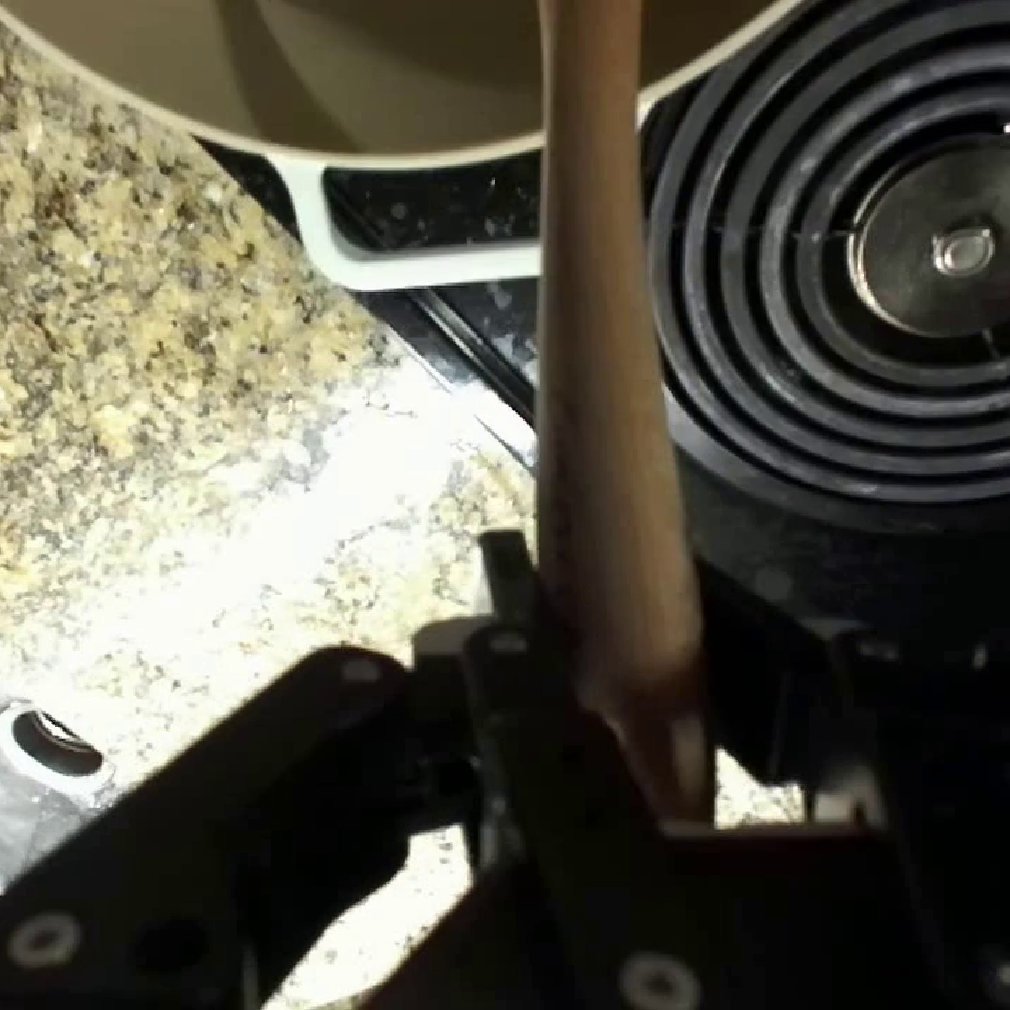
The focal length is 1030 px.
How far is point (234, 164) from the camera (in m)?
0.351
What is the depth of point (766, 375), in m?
0.353
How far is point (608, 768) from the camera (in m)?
0.094
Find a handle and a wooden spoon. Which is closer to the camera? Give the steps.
Handle: at (458, 264), depth ≈ 24.3 cm
Wooden spoon: at (613, 559), depth ≈ 14.2 cm
Comparison: 14.2 < 24.3
Closer to the camera: wooden spoon
